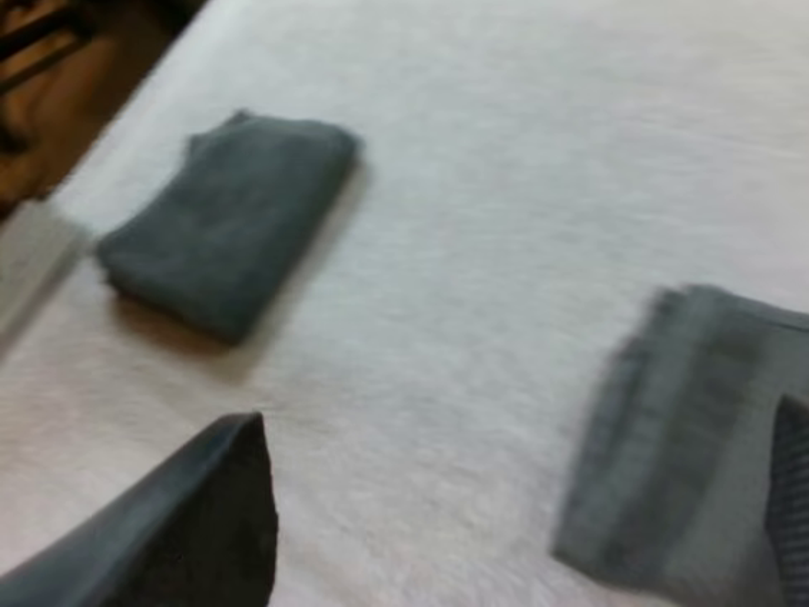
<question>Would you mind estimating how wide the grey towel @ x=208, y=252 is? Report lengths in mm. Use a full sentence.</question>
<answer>The grey towel @ x=208, y=252 is roughly 160 mm across.</answer>
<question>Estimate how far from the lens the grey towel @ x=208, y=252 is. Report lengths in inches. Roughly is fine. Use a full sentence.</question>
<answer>In camera coordinates, the grey towel @ x=208, y=252 has a depth of 22 in.</answer>
